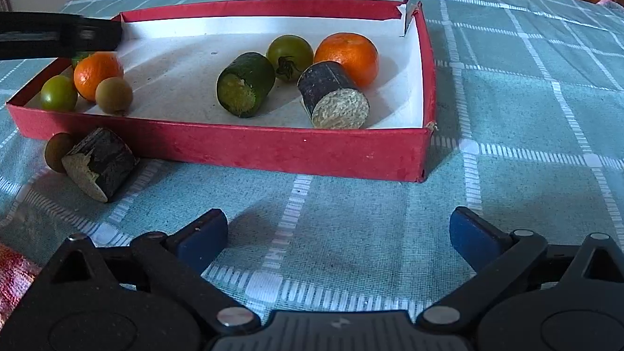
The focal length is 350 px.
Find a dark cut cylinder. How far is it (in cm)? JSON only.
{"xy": [333, 101], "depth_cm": 18.8}
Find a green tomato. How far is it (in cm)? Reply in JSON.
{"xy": [59, 93], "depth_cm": 20.8}
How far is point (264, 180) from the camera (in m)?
0.181
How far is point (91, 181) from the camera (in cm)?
14.7
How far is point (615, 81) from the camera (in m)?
0.277
